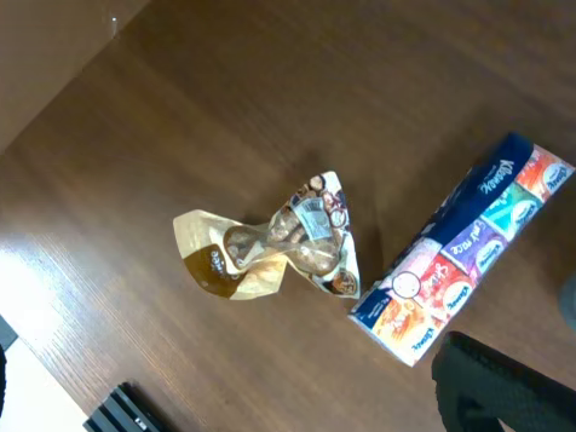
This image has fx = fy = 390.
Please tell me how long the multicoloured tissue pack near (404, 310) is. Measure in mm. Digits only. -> 263
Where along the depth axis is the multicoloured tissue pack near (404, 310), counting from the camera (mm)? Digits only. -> 397
